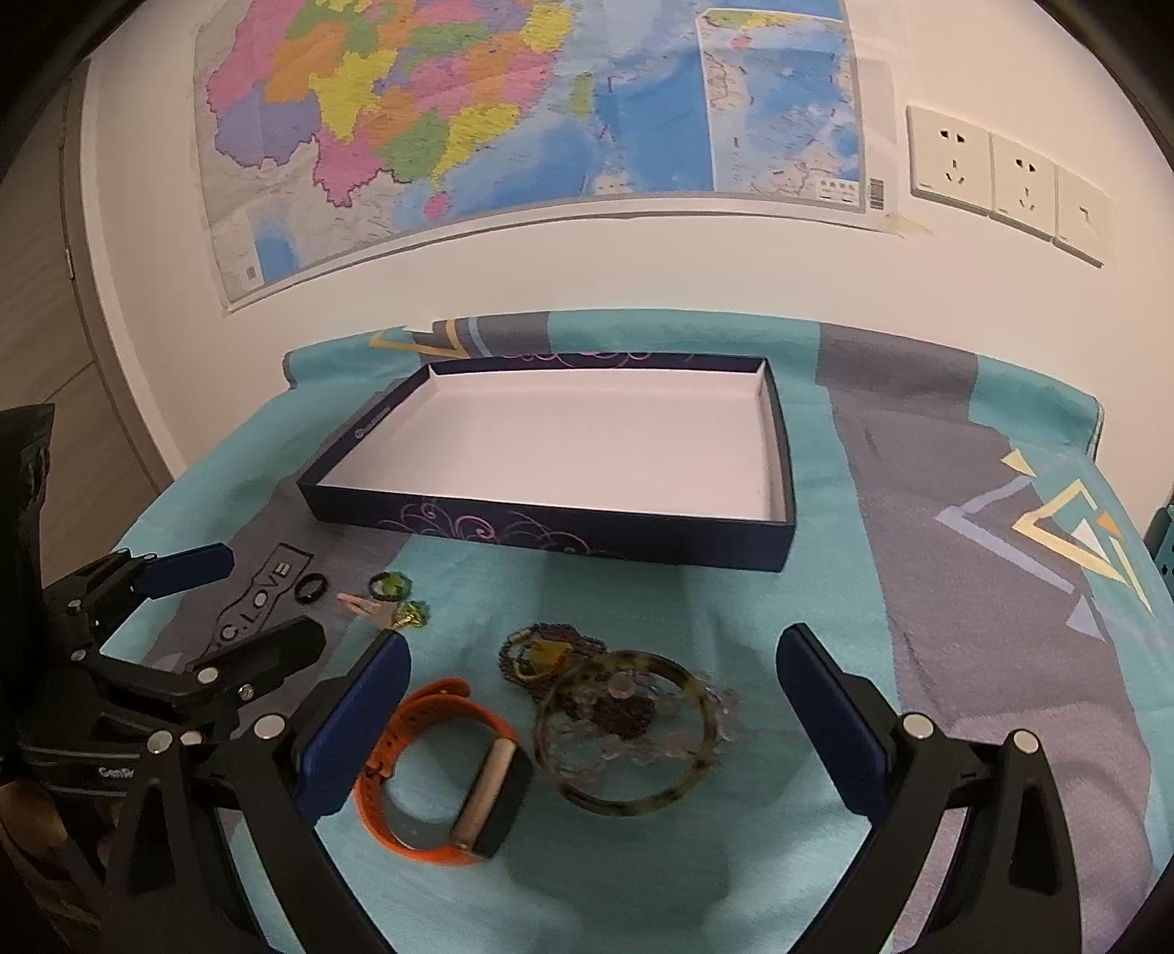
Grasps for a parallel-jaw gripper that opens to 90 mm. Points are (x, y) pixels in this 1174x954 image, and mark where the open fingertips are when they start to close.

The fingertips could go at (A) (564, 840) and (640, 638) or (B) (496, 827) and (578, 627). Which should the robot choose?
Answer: A

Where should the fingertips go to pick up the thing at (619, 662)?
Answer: [[596, 854], [649, 638]]

